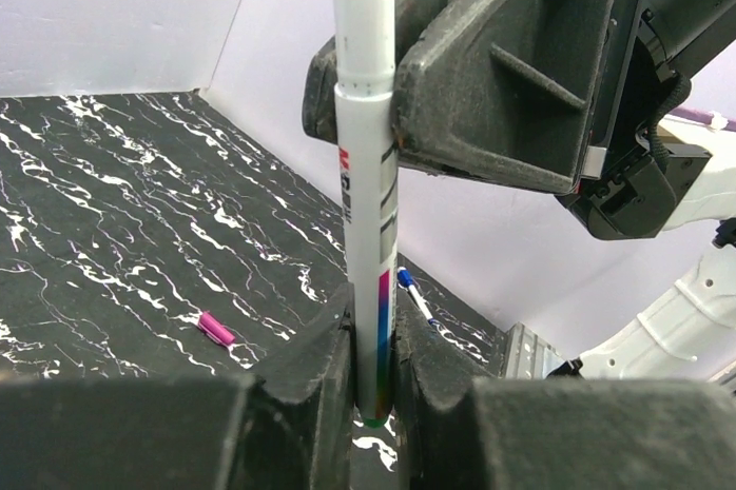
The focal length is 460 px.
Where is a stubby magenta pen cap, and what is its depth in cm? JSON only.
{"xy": [213, 329], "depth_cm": 45.0}
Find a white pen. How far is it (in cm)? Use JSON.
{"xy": [360, 37], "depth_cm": 6.4}
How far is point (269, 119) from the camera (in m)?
0.864
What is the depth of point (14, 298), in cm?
37.3
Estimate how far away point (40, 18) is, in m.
0.542
